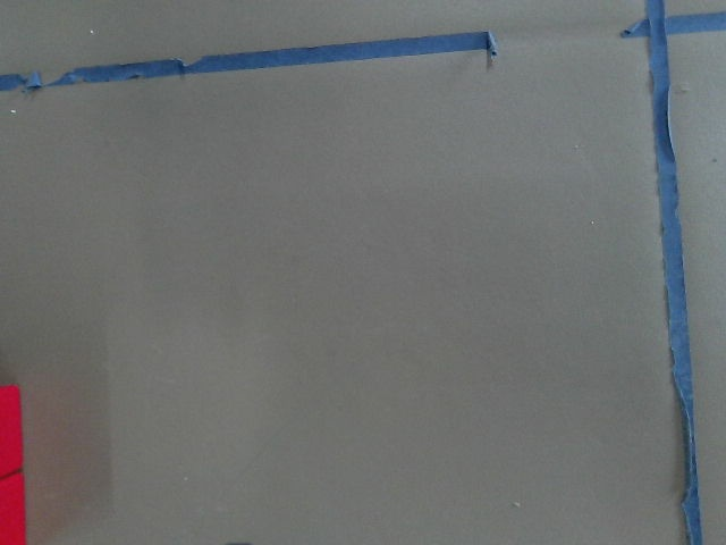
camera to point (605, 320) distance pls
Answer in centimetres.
28.7
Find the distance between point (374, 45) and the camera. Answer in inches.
12.0
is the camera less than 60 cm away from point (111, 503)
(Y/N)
Y.
